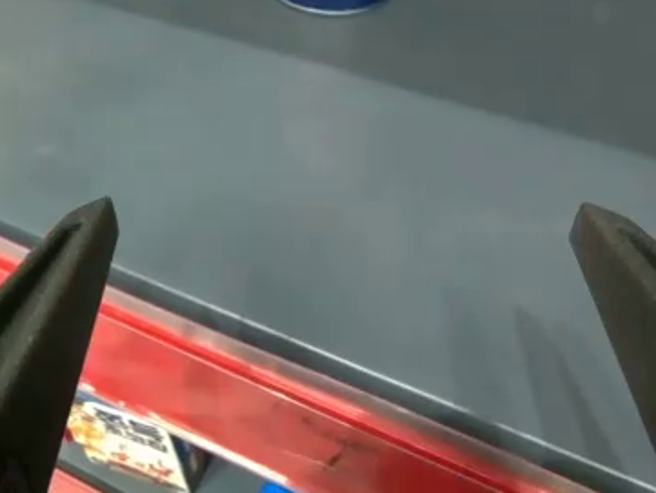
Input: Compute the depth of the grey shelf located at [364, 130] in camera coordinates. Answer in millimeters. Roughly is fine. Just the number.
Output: 226
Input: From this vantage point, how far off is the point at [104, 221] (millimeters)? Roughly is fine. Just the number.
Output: 113
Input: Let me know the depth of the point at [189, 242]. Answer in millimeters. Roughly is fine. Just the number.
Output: 192
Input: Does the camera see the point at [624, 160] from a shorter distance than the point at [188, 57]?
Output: Yes
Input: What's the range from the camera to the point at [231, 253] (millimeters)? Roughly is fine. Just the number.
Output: 189
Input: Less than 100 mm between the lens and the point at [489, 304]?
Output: No
